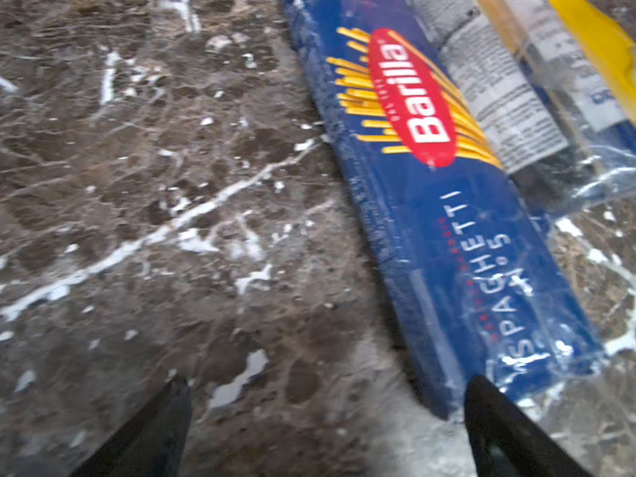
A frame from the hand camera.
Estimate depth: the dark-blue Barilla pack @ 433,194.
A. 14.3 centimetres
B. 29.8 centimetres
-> A. 14.3 centimetres
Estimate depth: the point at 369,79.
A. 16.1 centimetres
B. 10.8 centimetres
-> A. 16.1 centimetres
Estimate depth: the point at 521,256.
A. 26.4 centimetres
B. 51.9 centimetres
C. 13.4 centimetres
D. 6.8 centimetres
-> C. 13.4 centimetres
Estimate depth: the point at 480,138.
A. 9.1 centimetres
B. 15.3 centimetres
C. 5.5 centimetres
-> B. 15.3 centimetres
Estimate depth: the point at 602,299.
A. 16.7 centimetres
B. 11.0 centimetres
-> A. 16.7 centimetres
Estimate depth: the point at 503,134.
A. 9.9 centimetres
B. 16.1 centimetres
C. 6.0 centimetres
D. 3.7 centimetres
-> B. 16.1 centimetres
